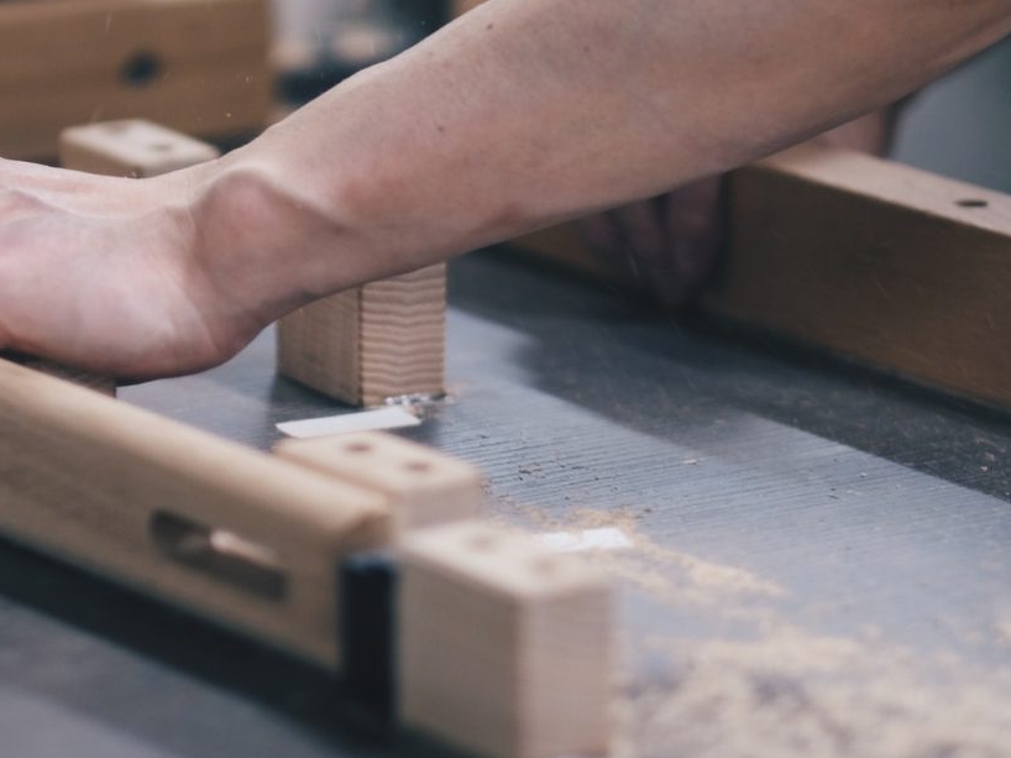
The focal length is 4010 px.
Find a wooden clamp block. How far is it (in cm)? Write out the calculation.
Location: (503, 646)
Endpoints: (428, 527), (572, 754)
Size in the image = √((572 − 428)² + (754 − 527)²) = 269 px
Actual size ≈ 7.5 cm
Distance from the camera = focal length × actual size ÷ size in the image = 4010 × 7.5 ÷ 269 = 111.8 cm
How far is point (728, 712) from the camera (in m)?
1.15
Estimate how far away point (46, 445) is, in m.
1.25
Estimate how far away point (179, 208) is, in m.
1.36
